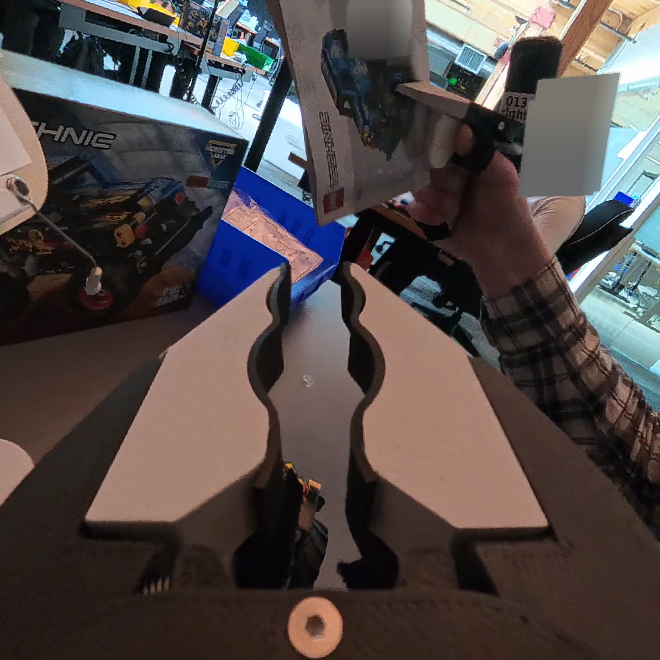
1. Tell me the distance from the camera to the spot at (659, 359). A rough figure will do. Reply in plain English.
Looks like 4.06 m.
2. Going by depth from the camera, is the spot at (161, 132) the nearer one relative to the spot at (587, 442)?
yep
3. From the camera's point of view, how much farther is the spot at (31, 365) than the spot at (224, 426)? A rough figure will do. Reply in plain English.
Roughly 0.25 m farther from the camera.
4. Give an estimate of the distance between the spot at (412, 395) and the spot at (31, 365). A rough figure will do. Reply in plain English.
It comes to 0.35 m.
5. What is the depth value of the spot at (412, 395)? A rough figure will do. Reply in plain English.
I'd estimate 0.09 m.
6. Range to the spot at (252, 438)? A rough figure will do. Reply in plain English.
0.08 m, roughly.
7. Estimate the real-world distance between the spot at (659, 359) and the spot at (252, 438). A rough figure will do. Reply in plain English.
They're about 4.93 m apart.
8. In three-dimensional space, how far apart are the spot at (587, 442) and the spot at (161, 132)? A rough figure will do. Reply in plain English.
Straight line: 0.48 m.
